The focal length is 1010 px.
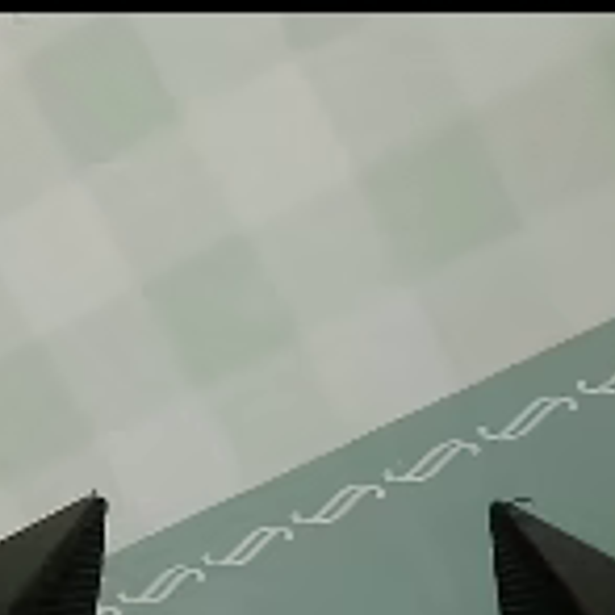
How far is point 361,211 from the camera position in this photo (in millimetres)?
323

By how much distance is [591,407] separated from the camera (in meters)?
0.328

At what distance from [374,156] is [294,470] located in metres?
0.108

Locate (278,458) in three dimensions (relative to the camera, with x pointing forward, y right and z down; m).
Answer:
(0.340, -0.010, 0.051)

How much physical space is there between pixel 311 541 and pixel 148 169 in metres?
0.137

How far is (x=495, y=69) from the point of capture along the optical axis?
0.312m

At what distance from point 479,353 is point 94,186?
5.36 inches

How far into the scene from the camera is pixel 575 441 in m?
0.331

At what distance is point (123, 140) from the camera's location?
0.324 metres

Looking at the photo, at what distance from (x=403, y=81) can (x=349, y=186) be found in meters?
0.036

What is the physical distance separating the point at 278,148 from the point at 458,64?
0.061 metres

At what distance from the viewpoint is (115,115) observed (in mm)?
323

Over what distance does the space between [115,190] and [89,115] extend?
0.025 m

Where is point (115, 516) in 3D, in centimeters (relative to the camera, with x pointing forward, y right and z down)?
(34.8, -6.7, 7.3)

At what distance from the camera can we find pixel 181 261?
1.084 ft

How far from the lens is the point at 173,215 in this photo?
12.90 inches

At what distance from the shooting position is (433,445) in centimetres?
33.5

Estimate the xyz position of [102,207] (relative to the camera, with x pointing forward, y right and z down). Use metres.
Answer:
(0.329, -0.066, -0.032)
